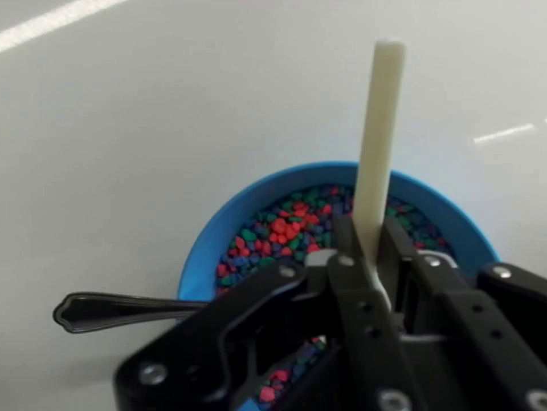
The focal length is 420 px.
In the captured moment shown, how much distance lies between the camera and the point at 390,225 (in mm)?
155

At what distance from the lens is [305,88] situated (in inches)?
10.72

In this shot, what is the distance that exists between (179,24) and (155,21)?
0.018m

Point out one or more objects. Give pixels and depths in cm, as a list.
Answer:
- bowl [239, 213]: 23.0 cm
- pale handle [379, 120]: 14.2 cm

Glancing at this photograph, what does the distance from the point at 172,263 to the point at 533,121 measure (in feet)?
0.829

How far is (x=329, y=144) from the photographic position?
0.892 feet

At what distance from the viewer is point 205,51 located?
28.4 centimetres

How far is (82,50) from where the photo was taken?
11.87 inches

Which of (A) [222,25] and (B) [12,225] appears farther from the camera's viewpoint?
(B) [12,225]

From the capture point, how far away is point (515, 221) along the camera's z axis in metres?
0.253

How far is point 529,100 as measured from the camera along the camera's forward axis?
0.807 ft

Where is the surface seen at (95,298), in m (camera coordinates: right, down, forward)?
(-0.092, 0.048, 0.220)

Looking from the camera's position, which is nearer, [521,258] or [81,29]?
[521,258]

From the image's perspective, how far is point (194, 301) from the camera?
22.8 centimetres

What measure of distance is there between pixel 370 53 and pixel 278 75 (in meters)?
0.060

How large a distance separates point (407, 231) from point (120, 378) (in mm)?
183

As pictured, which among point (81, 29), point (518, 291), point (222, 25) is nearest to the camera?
point (518, 291)

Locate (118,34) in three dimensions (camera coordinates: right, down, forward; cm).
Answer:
(-10.7, -11.9, 29.5)
